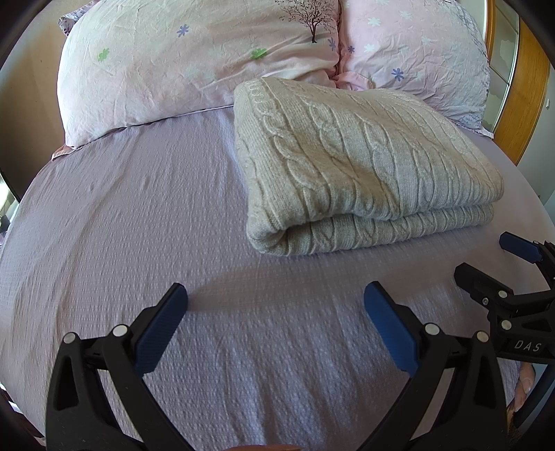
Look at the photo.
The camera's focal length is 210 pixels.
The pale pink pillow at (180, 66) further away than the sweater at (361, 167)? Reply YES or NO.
YES.
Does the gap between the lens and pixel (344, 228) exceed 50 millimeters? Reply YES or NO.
YES.
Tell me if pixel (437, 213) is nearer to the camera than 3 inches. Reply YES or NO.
NO.
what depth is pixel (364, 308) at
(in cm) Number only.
10.6
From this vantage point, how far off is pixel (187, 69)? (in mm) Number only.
209
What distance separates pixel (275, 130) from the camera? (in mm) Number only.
112
